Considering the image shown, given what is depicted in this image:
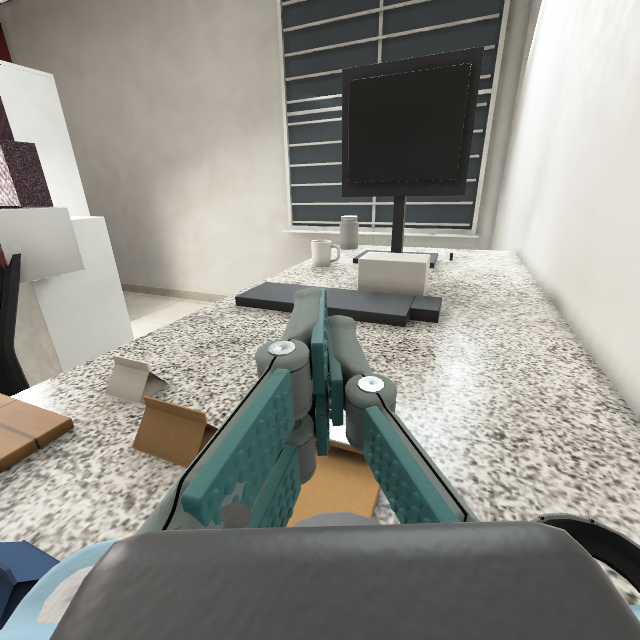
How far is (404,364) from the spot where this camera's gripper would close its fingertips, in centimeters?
43.0

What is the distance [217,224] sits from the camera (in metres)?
3.331

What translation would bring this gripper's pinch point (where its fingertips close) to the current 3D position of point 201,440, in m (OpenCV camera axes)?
(-0.134, 0.120, 0.232)

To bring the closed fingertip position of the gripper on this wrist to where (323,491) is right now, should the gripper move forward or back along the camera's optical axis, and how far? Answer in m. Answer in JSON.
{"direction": "forward", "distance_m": 0.172}

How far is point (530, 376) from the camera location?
495mm

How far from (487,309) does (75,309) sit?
1192 mm

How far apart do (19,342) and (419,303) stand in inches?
48.87

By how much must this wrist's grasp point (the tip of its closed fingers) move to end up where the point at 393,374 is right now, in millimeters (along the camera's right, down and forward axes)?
(111, 71, 376)

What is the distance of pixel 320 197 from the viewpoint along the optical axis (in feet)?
9.266

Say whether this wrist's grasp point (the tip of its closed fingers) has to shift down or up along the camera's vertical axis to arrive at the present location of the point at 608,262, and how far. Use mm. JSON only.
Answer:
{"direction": "up", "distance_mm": 107}

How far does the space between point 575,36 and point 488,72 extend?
1.508m

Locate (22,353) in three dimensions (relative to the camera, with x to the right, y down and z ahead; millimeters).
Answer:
(-977, 110, 1081)

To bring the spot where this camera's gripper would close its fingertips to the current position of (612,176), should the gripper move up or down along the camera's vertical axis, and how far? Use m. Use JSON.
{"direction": "up", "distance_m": 0.259}

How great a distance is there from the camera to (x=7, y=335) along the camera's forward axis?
75.1 cm

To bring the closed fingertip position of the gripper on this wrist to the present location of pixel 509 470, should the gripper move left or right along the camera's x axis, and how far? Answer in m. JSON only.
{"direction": "right", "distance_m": 0.189}

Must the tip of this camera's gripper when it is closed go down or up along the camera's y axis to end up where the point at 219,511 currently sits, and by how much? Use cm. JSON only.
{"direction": "down", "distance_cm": 1.9}

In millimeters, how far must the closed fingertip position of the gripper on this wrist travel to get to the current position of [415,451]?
63

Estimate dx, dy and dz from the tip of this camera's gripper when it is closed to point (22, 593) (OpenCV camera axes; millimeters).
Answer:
(-206, 173, 92)

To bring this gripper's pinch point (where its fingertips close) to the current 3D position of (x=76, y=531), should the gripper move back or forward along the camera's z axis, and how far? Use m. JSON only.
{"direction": "forward", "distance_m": 0.149}

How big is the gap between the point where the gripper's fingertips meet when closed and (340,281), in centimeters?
90.9
